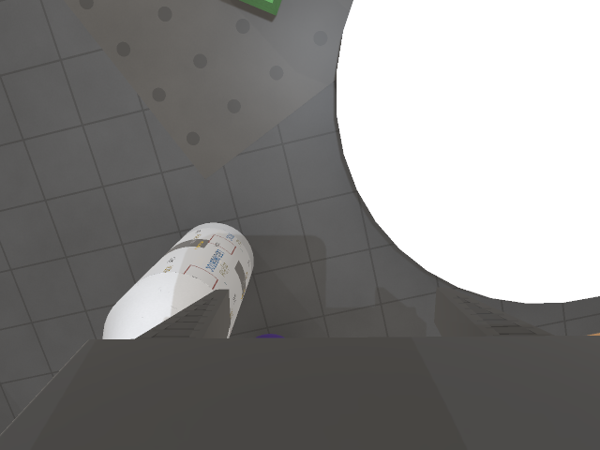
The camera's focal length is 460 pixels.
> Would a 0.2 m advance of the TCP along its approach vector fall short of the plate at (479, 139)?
No.
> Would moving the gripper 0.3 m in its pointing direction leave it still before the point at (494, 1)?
No.
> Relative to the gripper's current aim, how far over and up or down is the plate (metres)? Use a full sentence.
Relative to where the gripper currently aims, the plate lies 0.100 m right and 0.044 m up.
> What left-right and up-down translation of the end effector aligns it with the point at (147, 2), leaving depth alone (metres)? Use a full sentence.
For the TCP to aim directly at the point at (147, 2), the required in-plane correction is 0.100 m left and 0.123 m up.
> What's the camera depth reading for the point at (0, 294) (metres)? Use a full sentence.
The range from the camera to the point at (0, 294) is 0.317 m.
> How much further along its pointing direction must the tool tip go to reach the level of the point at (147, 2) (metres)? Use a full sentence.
The point at (147, 2) lies ahead of the gripper tips, along the gripper axis, by 0.157 m.
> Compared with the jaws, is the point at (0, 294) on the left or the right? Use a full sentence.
With the gripper as reference, the point at (0, 294) sits to the left.
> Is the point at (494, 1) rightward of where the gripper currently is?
Yes.
